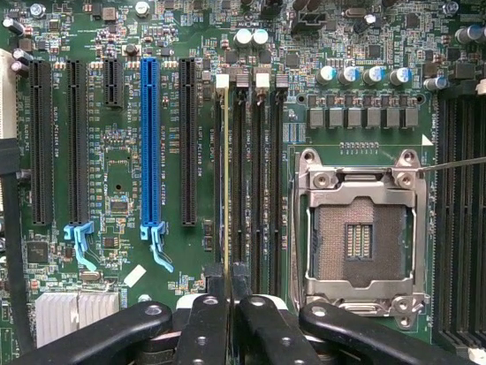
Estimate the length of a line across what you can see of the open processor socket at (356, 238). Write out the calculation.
Actual size ~ 7.5 cm
Endpoints: (293, 238), (425, 239)
Apparent size = sqrt((425 - 293)**2 + (239 - 238)**2) = 132 px
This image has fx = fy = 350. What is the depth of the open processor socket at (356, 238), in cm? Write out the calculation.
Distance from the camera = focal length * actual size / apparent size = 350 * 7.5 / 132 = 19.9 cm
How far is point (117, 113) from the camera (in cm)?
19.5
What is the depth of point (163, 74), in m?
0.193
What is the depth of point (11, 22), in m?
0.182
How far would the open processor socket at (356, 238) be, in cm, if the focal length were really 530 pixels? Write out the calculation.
Distance from the camera = focal length * actual size / apparent size = 530 * 7.5 / 132 = 30.1 cm
